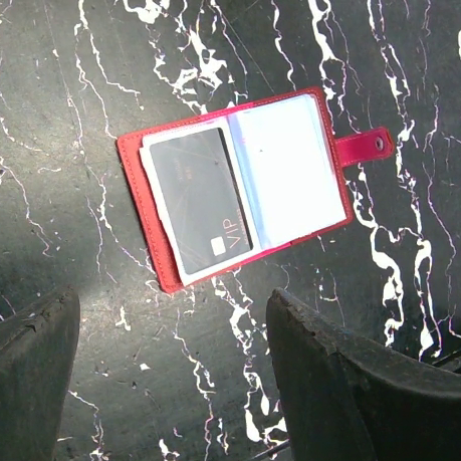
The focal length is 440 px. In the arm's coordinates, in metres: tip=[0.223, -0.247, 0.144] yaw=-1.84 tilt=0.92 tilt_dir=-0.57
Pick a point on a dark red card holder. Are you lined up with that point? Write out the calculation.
Dark red card holder: at (368, 146)
Going straight down, the gripper lands at: (97, 271)
Gap right in the picture ≈ 0.201 m
Gap up in the picture ≈ 0.091 m
Picture right, in the arm's axes = (cos(yaw), sin(yaw)) = (cos(-1.84), sin(-1.84)) = (-0.266, -0.964)
Picture up, in the arm's axes = (-sin(yaw), cos(yaw)) = (0.964, -0.266)
Move = gap right × picture right + gap up × picture up = 0.201 × (-0.266, -0.964) + 0.091 × (0.964, -0.266) = (0.034, -0.218) m
Goal = tip + move = (0.223, -0.247) + (0.034, -0.218) = (0.257, -0.465) m
Length of the move = √(0.034² + (-0.218)²) = 0.221 m
Lined up (within 0.02 m)? 0.221 ≥ 0.02, so no
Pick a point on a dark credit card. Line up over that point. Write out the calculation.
Dark credit card: at (193, 161)
Going straight down, the gripper lands at: (97, 271)
Gap right in the picture ≈ 0.059 m
Gap up in the picture ≈ 0.070 m
Picture right, in the arm's axes = (cos(yaw), sin(yaw)) = (cos(-1.84), sin(-1.84)) = (-0.266, -0.964)
Picture up, in the arm's axes = (-sin(yaw), cos(yaw)) = (0.964, -0.266)
Move = gap right × picture right + gap up × picture up = 0.059 × (-0.266, -0.964) + 0.070 × (0.964, -0.266) = (0.052, -0.075) m
Goal = tip + move = (0.223, -0.247) + (0.052, -0.075) = (0.275, -0.322) m
Length of the move = √(0.052² + (-0.075)²) = 0.091 m
Lined up before moving (within 0.02 m)? 0.091 ≥ 0.02, so no
